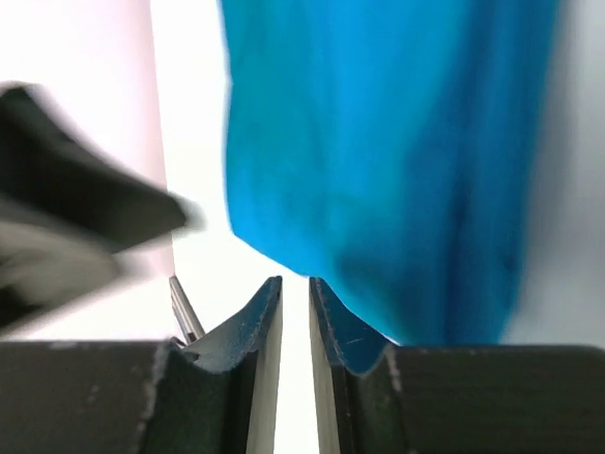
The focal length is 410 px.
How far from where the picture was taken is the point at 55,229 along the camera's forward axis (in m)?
0.16

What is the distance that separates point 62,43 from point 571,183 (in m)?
0.80

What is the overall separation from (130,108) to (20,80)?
17.5 centimetres

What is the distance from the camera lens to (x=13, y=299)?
172mm

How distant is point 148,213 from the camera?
0.636 feet

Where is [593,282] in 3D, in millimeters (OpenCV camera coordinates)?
(84, 16, 117)

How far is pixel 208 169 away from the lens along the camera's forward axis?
465mm

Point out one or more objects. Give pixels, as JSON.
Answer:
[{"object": "blue cloth", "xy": [385, 137]}]

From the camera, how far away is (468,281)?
139 mm

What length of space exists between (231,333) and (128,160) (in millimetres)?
766

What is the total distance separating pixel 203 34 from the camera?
1.339ft

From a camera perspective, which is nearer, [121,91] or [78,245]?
[78,245]

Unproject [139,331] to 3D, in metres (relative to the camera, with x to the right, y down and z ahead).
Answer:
(-0.378, 0.237, 0.904)

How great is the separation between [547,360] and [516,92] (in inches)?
4.01

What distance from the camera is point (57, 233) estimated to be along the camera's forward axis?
0.519 ft

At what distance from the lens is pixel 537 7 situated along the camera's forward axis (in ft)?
0.36

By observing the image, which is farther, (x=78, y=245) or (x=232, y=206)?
(x=232, y=206)

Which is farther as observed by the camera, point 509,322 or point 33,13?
point 33,13
